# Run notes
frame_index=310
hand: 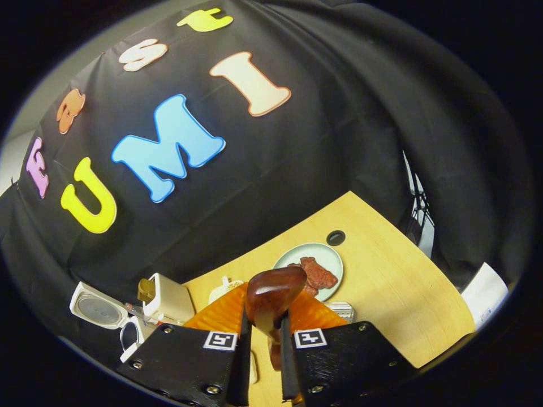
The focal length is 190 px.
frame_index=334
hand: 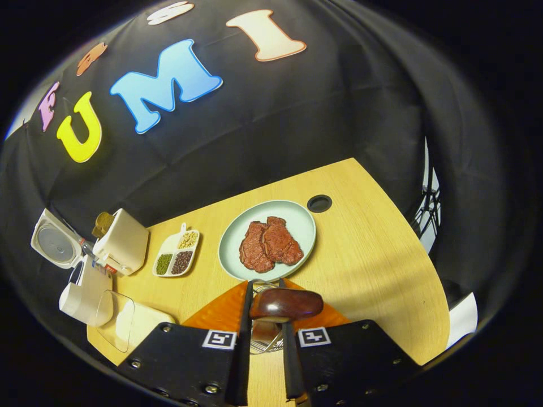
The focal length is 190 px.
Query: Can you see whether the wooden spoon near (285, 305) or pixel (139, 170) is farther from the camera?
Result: pixel (139, 170)
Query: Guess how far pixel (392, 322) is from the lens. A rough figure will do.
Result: 153 mm
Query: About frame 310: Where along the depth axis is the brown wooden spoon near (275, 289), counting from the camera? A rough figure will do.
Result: 75 mm
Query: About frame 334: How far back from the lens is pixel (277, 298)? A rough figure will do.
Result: 76 mm
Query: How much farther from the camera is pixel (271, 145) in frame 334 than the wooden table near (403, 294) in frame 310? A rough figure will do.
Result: 300 mm
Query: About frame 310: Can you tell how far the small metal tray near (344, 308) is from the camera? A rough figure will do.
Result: 243 mm
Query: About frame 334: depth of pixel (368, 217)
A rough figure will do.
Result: 310 mm
